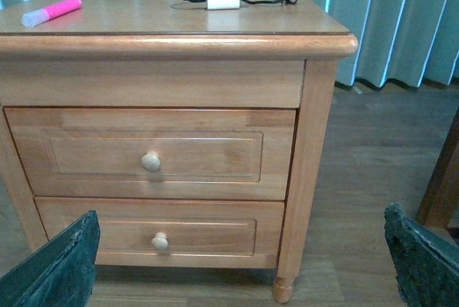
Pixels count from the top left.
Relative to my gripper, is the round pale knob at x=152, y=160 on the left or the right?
It's left for the round pale knob at x=152, y=160.

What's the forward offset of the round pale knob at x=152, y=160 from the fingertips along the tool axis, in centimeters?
30.2 centimeters along the approach axis.

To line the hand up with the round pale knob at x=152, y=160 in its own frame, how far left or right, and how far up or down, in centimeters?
Move the gripper 8.1 centimeters left and 17.9 centimeters down.

